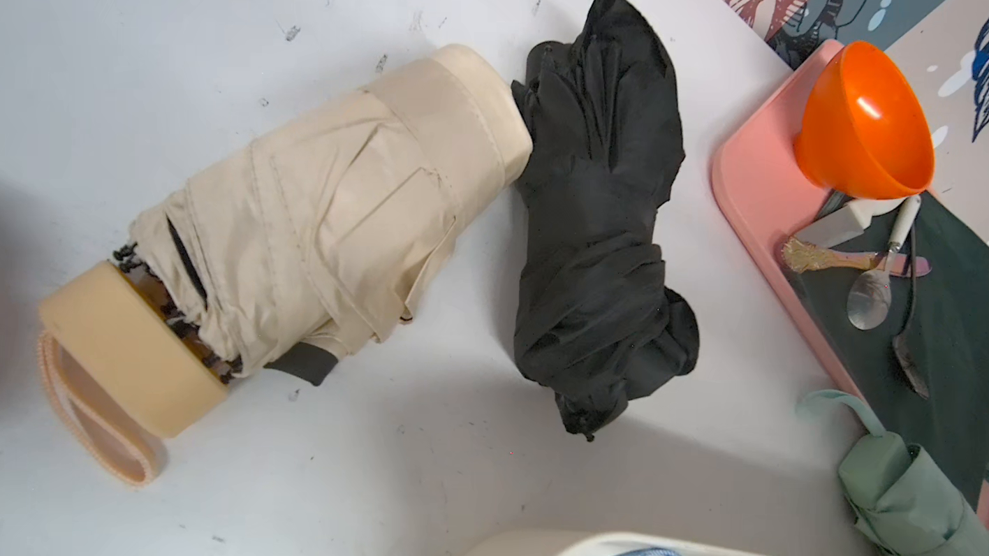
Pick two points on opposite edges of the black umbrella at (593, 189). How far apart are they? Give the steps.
Actual span ~ 17.4 cm
Opposite edges: (581, 32), (612, 418)
Span in pixels = sqrt((612 - 581)**2 + (418 - 32)**2) = 387 px
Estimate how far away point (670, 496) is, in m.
0.254
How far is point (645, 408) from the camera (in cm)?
25.9
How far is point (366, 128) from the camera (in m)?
0.170
